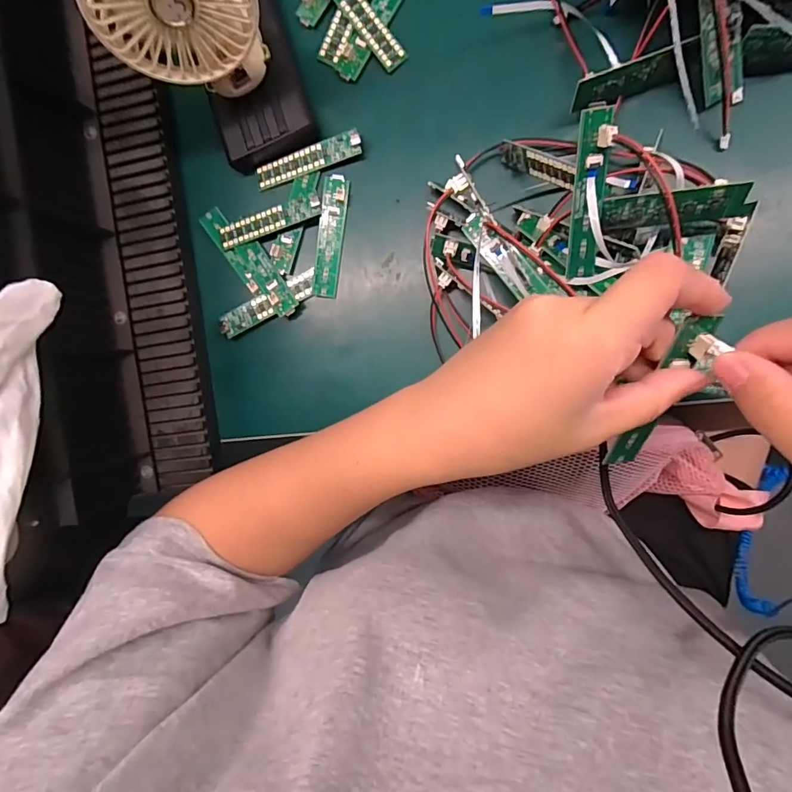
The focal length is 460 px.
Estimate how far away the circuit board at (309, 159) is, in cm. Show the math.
Edge pixels: (257, 179), (361, 139)
Real size ≈ 8.0 cm
Size in the image = sqrt((361 - 257)^2 + (179 - 139)^2) = 111 px
Depth = focal length * real size / size in the image = 460 * 8.0 / 111 = 33.2 cm
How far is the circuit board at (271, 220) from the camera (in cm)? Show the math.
Edge pixels: (220, 240), (320, 202)
Real size ≈ 7.8 cm
Size in the image = sqrt((320 - 220)^2 + (240 - 202)^2) = 107 px
Depth = focal length * real size / size in the image = 460 * 7.8 / 107 = 33.5 cm
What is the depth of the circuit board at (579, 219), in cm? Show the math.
Edge pixels: (598, 104), (580, 276)
Real size ≈ 9.0 cm
Size in the image = sqrt((598 - 580)^2 + (276 - 104)^2) = 173 px
Depth = focal length * real size / size in the image = 460 * 9.0 / 173 = 23.9 cm
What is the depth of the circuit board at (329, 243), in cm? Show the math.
Edge pixels: (337, 173), (324, 297)
Real size ≈ 9.0 cm
Size in the image = sqrt((337 - 324)^2 + (297 - 173)^2) = 125 px
Depth = focal length * real size / size in the image = 460 * 9.0 / 125 = 33.1 cm
